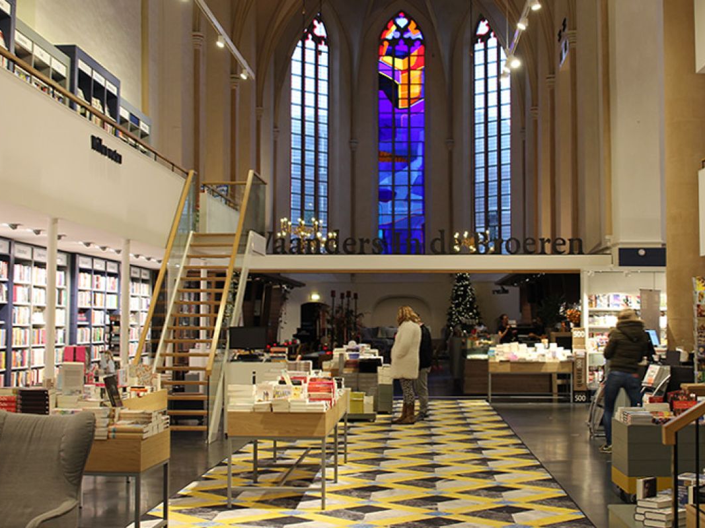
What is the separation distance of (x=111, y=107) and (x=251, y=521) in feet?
30.1

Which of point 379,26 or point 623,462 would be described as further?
point 379,26

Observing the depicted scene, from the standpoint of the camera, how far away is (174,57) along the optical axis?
1908 cm

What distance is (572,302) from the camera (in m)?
19.8

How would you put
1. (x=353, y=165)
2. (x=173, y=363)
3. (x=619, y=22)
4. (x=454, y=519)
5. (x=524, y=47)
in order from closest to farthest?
(x=454, y=519) < (x=173, y=363) < (x=619, y=22) < (x=524, y=47) < (x=353, y=165)

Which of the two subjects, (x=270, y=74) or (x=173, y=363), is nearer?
(x=173, y=363)

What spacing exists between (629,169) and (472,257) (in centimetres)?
356

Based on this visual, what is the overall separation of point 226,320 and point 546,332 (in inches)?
370

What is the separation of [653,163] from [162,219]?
32.4 feet

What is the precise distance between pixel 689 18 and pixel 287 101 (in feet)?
63.6

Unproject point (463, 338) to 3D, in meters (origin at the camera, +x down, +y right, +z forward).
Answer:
(1.57, 2.33, 19.17)

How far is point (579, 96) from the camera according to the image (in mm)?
21232

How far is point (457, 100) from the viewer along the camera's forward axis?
32.1 m

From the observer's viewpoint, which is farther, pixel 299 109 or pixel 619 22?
pixel 299 109

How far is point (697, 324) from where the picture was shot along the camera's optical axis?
10916 millimetres

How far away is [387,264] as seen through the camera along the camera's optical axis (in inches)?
727

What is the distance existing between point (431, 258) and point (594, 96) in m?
5.67

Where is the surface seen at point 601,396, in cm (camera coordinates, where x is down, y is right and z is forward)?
(155, 290, 1060)

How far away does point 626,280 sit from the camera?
1672cm

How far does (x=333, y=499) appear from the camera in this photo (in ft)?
24.0

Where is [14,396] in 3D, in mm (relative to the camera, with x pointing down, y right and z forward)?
(877, -2236, 6209)

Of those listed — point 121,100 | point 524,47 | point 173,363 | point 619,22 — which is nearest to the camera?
point 173,363

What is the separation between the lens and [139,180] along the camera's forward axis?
12.4 metres
